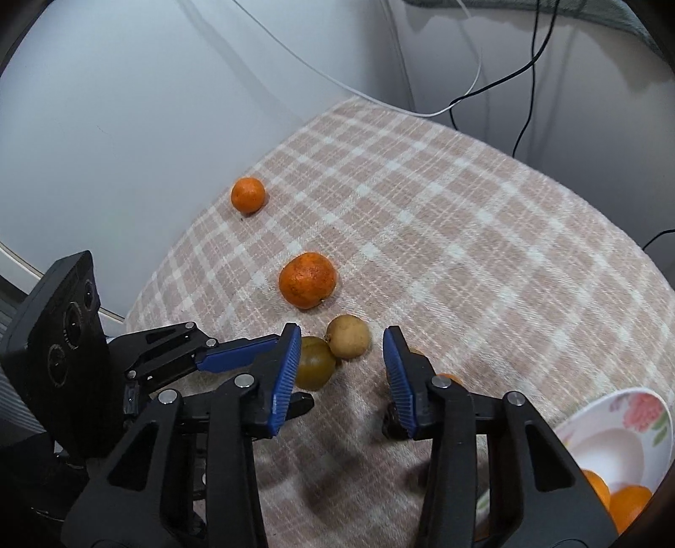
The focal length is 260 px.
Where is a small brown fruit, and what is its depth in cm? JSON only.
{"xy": [348, 334], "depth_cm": 14.5}
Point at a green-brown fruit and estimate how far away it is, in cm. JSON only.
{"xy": [317, 360], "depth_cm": 14.3}
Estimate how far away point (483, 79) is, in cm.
25.6
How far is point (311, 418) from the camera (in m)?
0.147
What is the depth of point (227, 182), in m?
0.307
